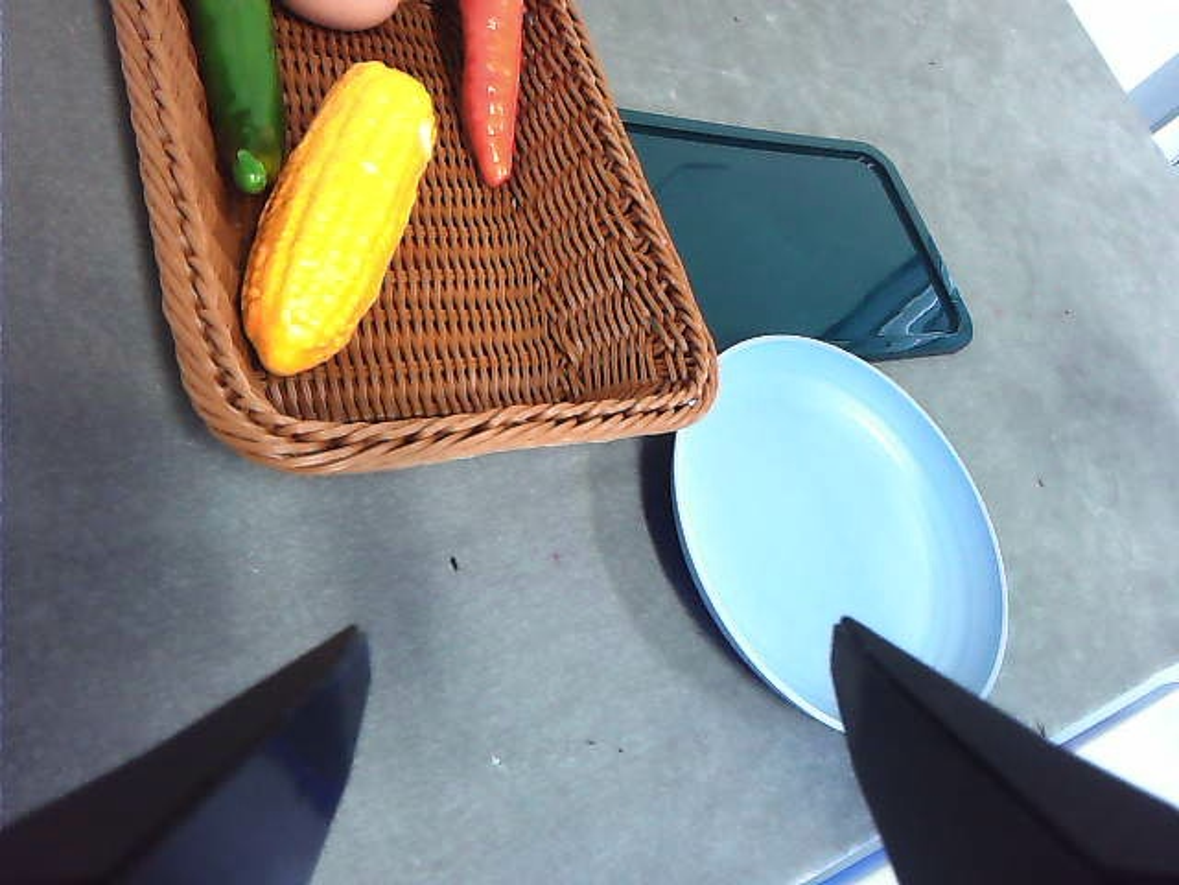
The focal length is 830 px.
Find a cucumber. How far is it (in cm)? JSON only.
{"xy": [242, 83], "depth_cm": 31.9}
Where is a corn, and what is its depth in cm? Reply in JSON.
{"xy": [336, 216], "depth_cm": 29.0}
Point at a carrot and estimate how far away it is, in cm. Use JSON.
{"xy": [492, 76], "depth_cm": 37.6}
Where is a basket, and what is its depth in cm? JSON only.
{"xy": [608, 277], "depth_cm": 36.2}
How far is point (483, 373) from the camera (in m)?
0.35
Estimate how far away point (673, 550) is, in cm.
36.9
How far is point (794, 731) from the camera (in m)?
0.36
